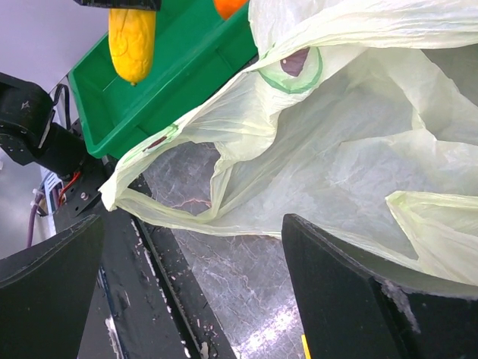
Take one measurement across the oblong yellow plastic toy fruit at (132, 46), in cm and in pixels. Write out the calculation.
Real span ≈ 4.5 cm
Opposite edges: (109, 45), (153, 48)
Span in pixels = sqrt((153 - 109)^2 + (48 - 45)^2) = 44 px
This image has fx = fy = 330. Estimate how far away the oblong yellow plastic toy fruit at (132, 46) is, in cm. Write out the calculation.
Depth = focal length * real span / span in pixels = 330 * 4.5 / 44 = 33.8 cm
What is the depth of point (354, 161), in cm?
24.6
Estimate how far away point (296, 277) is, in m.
0.130
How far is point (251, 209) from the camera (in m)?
0.287
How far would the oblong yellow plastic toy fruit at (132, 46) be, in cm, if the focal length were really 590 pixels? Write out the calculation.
Depth = focal length * real span / span in pixels = 590 * 4.5 / 44 = 60.3 cm
